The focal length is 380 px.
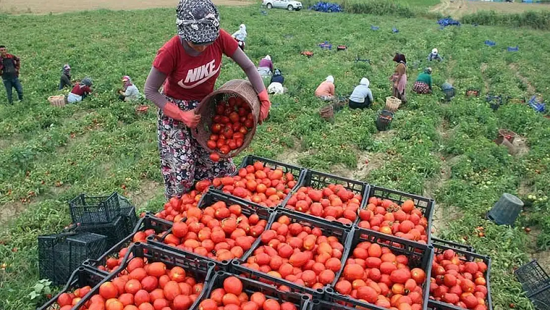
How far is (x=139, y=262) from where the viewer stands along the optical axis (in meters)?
3.20

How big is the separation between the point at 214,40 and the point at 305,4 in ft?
123

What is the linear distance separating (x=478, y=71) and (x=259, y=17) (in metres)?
16.1

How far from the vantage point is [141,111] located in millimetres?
9695

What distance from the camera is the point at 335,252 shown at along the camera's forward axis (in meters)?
3.32

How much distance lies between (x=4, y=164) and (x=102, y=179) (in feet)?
6.21

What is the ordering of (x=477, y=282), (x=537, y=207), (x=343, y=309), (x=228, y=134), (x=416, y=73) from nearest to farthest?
1. (x=343, y=309)
2. (x=477, y=282)
3. (x=228, y=134)
4. (x=537, y=207)
5. (x=416, y=73)

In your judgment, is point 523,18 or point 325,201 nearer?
point 325,201

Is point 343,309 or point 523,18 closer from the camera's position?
point 343,309

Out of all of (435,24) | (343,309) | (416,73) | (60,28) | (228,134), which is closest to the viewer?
(343,309)

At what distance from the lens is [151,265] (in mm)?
3096

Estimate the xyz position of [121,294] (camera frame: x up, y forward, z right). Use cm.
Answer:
(-105, 286, -116)

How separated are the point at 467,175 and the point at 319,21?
22.0 metres

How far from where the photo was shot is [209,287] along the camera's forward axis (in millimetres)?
2893

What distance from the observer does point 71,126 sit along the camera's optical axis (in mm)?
8766

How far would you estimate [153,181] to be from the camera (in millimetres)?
7035

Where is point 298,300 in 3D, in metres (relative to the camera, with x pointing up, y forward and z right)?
(-1.10, 2.87, 0.17)

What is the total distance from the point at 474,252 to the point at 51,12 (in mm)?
30693

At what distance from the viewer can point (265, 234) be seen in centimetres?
348

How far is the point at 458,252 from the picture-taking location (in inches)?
162

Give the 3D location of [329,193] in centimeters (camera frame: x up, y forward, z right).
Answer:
(-42, 424, 60)

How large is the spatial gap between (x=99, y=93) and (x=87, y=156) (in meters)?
3.88

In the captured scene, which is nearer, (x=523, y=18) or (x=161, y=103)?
(x=161, y=103)
